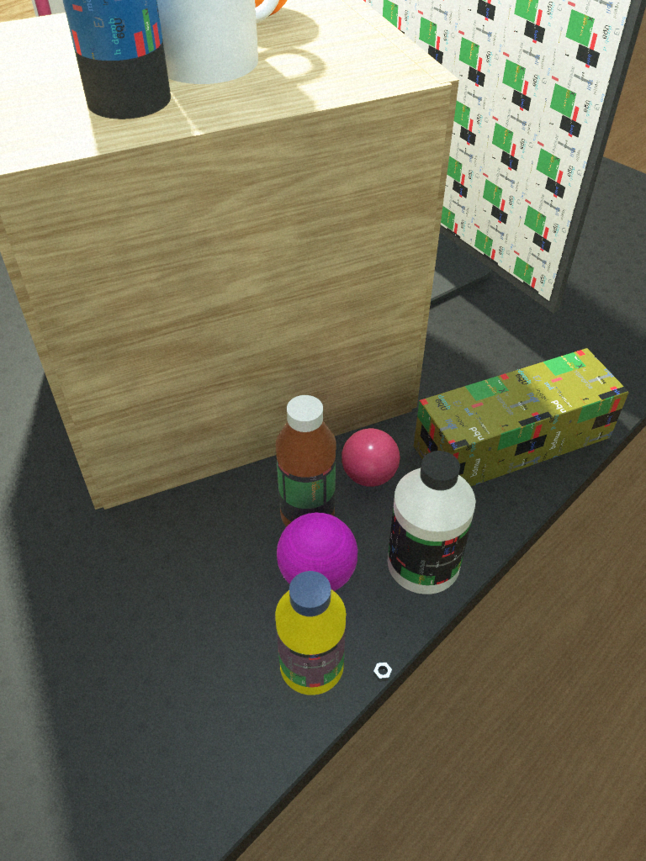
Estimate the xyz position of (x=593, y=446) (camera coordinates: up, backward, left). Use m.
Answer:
(-0.017, -0.810, -0.280)

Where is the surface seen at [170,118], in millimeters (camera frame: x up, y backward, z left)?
(218, -545, 106)

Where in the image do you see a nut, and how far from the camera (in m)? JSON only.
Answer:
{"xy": [382, 667], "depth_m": 0.646}

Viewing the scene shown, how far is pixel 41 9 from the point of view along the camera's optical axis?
166.3 cm

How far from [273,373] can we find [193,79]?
0.256 m

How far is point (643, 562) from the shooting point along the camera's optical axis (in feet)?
5.339

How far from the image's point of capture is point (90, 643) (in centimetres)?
66.4

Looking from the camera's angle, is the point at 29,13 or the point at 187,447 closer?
the point at 187,447

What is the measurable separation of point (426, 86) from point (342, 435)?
1.182ft

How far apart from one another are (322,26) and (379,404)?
35.4 cm

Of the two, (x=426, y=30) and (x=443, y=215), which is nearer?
(x=426, y=30)

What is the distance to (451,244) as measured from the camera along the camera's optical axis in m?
1.032

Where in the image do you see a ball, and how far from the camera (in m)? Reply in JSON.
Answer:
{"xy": [318, 548], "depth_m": 0.648}

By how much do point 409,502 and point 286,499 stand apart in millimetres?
130

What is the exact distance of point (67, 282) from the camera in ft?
1.862

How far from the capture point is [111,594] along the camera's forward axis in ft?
2.281

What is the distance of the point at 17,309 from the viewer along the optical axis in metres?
0.958

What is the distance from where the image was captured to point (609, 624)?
5.032 ft

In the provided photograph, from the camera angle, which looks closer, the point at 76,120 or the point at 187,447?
the point at 76,120
